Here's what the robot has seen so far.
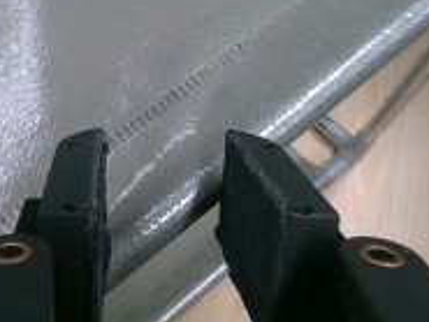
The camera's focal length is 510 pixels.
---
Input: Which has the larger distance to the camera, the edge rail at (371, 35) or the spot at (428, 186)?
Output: spot at (428, 186)
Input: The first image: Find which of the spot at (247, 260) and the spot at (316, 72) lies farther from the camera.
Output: spot at (316, 72)
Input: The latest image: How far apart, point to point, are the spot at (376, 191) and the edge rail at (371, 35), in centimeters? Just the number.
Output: 18
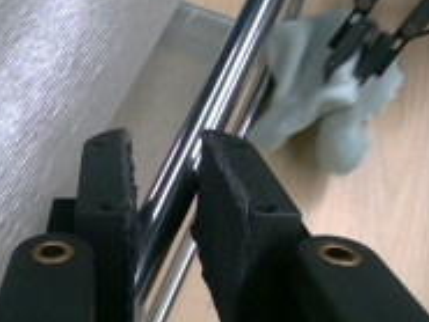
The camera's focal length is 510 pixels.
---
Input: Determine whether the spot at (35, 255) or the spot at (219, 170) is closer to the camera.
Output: spot at (35, 255)
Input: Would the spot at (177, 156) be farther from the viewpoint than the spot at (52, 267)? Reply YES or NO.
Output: YES
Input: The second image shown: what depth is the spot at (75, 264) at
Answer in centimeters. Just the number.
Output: 7
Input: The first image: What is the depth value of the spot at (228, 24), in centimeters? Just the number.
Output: 18
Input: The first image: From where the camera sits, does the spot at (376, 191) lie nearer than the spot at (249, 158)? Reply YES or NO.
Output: NO
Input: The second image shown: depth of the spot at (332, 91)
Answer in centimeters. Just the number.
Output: 29
